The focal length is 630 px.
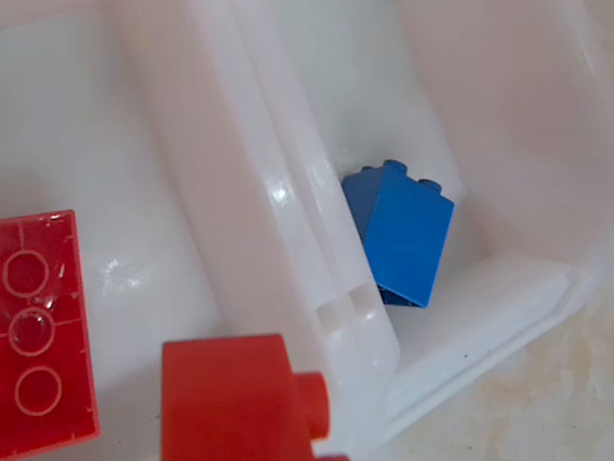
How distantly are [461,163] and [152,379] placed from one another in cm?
15.2

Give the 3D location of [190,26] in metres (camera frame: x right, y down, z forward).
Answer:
(-0.031, -0.049, 0.157)

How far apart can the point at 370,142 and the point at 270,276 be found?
10.6 cm

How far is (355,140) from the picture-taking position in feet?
0.853

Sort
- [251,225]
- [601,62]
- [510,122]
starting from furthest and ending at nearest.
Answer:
[510,122] > [601,62] > [251,225]

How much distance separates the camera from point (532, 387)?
294 millimetres

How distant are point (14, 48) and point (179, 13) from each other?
0.263 ft

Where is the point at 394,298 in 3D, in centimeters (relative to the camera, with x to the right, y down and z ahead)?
(3.0, 2.2, 23.4)

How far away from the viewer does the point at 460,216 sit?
279 mm

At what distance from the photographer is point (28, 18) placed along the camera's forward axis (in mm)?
201

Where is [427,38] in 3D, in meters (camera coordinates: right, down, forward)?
(0.050, -0.077, 0.265)

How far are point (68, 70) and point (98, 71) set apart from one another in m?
0.010

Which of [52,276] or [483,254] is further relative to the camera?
[483,254]

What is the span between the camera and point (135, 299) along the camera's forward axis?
0.218m

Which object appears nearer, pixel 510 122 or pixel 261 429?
pixel 261 429

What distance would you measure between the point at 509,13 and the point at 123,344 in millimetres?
172

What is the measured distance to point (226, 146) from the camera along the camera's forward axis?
0.168 metres

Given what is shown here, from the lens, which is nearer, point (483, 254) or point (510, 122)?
point (510, 122)

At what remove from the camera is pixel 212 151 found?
0.176 metres

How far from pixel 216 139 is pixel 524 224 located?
0.477 ft

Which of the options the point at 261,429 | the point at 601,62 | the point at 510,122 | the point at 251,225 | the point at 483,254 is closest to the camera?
the point at 261,429

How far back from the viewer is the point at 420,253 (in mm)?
231

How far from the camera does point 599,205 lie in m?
0.228
